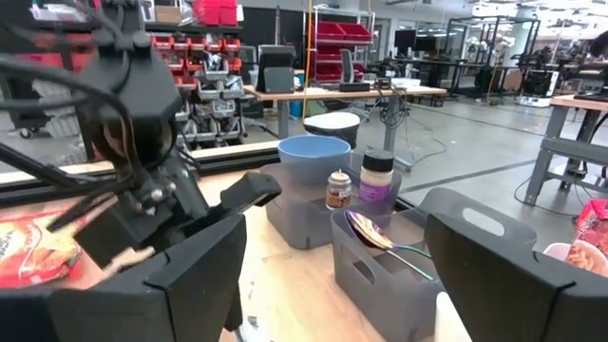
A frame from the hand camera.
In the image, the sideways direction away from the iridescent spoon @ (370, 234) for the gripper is left.
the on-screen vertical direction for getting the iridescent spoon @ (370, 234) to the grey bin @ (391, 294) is down
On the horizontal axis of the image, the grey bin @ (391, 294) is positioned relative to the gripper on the right.
